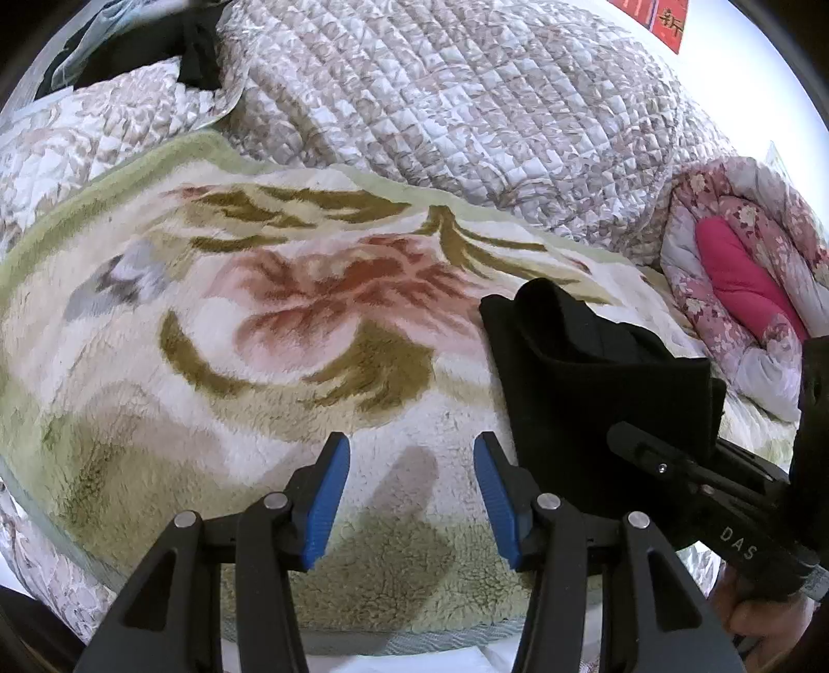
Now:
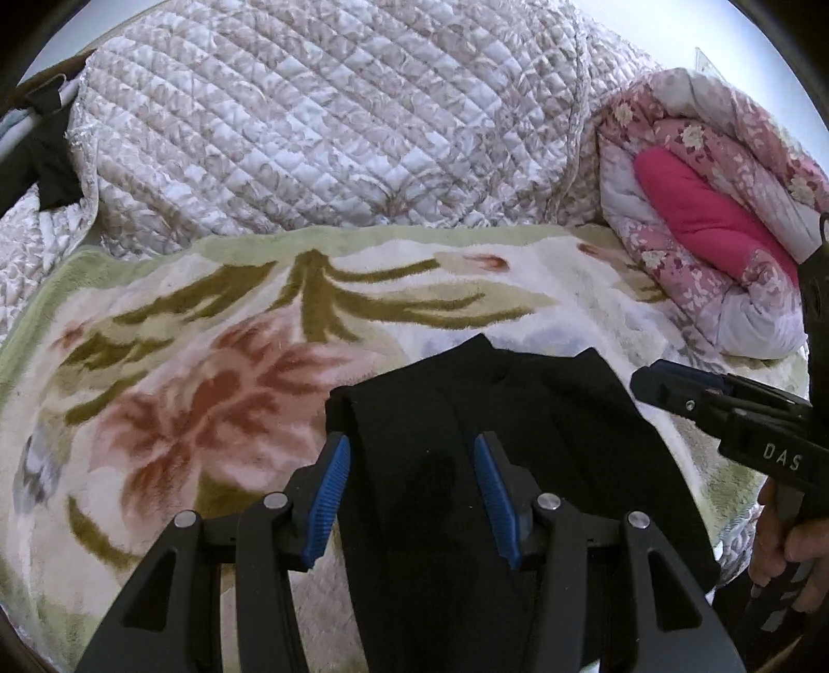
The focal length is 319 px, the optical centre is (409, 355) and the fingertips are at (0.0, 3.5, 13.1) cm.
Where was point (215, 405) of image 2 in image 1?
[378, 277]
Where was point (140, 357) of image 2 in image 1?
[282, 226]
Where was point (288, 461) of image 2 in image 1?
[452, 333]
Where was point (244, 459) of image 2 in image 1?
[413, 321]
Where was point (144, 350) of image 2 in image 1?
[287, 222]
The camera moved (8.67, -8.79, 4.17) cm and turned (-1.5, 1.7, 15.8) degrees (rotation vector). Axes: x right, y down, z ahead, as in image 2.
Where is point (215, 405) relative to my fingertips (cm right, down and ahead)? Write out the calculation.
Match in image 1: (378, 277)
Lens distortion: too large to triangulate
Depth by eye ≈ 18.7 cm
Right of the camera ≈ -13.3 cm
Down from the camera ≈ 3.4 cm
Offset = (right, down, depth) - fingertips = (-13.3, 3.4, 18.7) - (0.0, 3.5, 13.1) = (-13.3, -0.1, 5.6) cm
Between the fingers? no
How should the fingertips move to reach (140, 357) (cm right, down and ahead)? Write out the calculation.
Match in image 1: (282, 226)
Lens distortion: too large to triangulate
Depth by eye ≈ 20.6 cm
Right of the camera ≈ -23.7 cm
Down from the camera ≈ 0.2 cm
Offset = (right, down, depth) - fingertips = (-23.7, 0.2, 20.6) - (0.0, 3.5, 13.1) = (-23.7, -3.3, 7.5) cm
Between the fingers? no
